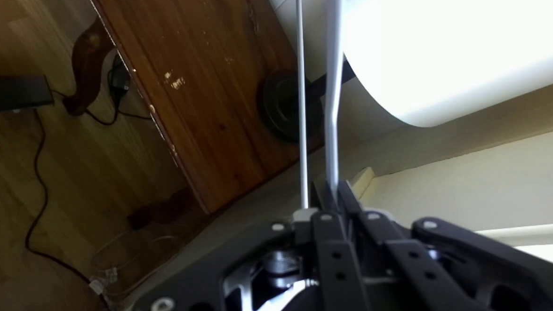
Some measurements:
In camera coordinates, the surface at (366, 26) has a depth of 0.394 meters.
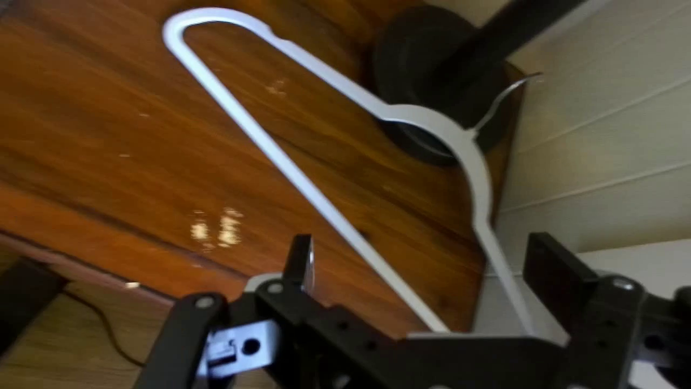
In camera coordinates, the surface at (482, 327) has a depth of 0.366 meters.
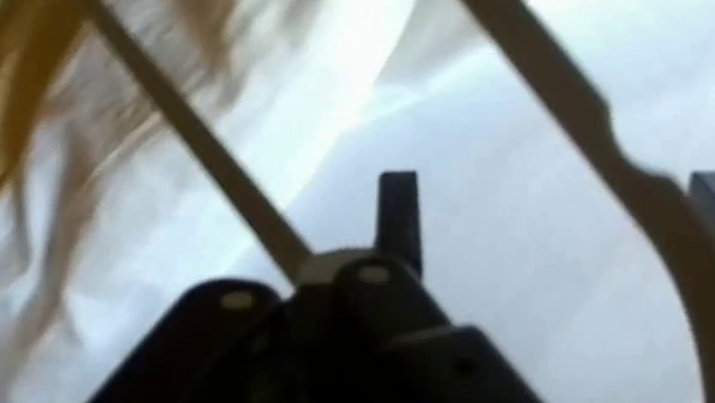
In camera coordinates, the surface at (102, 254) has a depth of 0.439 meters.
